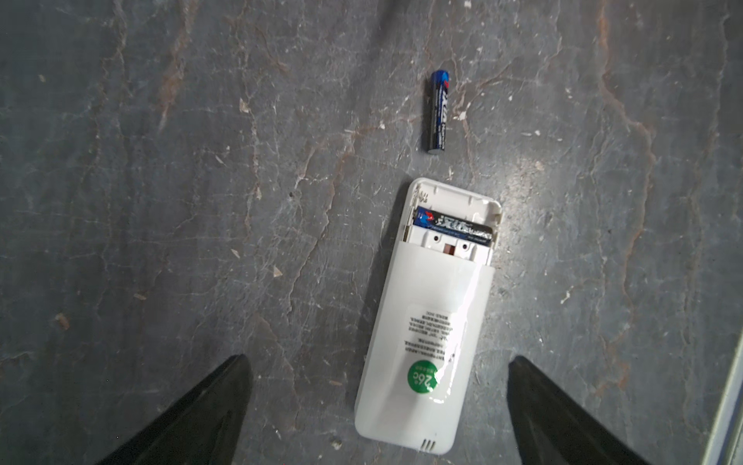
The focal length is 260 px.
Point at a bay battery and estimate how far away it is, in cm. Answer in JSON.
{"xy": [452, 229], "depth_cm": 13.7}
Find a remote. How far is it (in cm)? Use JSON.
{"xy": [426, 322], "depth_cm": 13.2}
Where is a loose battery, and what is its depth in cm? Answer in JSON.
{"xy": [437, 112], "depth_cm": 14.4}
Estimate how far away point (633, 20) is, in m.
0.17
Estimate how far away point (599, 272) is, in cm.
15.8
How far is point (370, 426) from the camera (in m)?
0.13
